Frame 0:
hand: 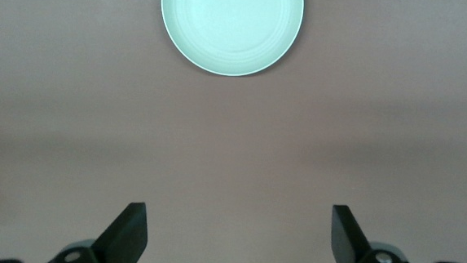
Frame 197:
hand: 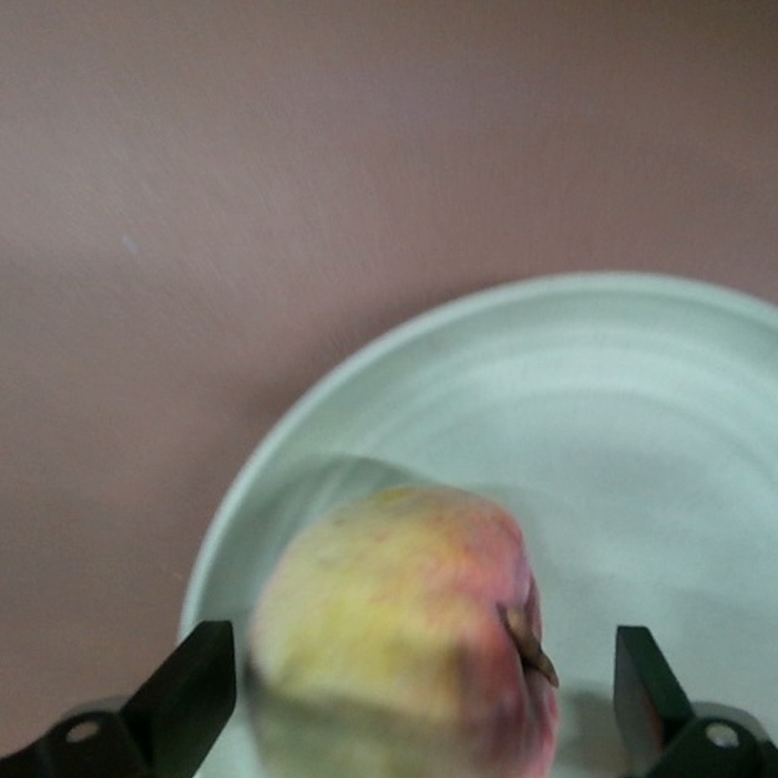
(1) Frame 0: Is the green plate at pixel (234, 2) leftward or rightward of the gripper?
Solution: Pretty sure it's left.
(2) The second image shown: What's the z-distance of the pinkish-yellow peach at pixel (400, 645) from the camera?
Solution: I'd estimate 13.9 centimeters.
